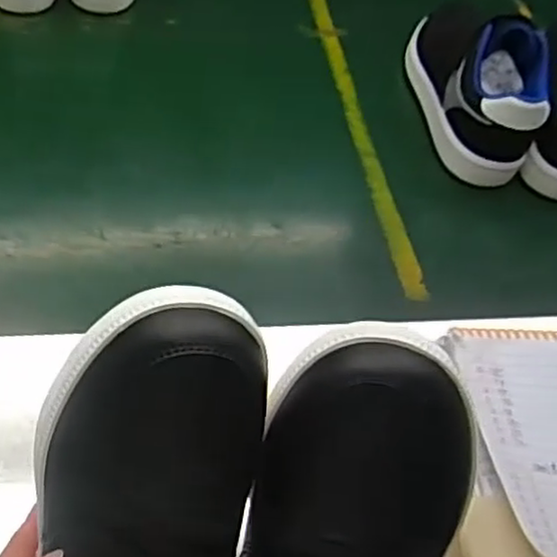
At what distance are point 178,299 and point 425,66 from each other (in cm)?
55.0

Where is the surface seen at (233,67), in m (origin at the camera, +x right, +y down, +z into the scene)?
(-0.052, -0.210, 0.735)

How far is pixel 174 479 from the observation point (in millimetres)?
245

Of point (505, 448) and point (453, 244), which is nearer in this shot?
point (505, 448)

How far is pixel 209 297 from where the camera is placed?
0.825 ft

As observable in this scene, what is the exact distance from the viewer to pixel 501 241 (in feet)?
2.268

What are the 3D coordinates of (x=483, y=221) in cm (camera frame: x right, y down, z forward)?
(18.3, -4.8, 71.2)

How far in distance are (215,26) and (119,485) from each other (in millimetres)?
606

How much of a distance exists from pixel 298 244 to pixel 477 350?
0.164 m

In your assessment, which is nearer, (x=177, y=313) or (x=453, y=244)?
(x=177, y=313)

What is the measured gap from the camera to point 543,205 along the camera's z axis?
70.6 cm

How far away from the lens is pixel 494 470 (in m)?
0.452

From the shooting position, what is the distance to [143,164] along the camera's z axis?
0.609 m

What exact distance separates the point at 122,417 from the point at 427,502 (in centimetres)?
12.0

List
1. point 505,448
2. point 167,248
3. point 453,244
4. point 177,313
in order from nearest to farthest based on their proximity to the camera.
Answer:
1. point 177,313
2. point 505,448
3. point 167,248
4. point 453,244

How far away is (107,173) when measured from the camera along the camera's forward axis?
0.595 m

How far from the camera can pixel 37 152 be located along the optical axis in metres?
0.586

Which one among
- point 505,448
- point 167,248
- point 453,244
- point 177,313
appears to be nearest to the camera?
point 177,313

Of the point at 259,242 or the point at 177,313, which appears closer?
the point at 177,313

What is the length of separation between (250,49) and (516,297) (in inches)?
13.89

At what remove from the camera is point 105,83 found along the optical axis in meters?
0.663

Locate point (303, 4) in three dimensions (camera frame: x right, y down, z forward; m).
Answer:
(0.017, -0.285, 0.791)
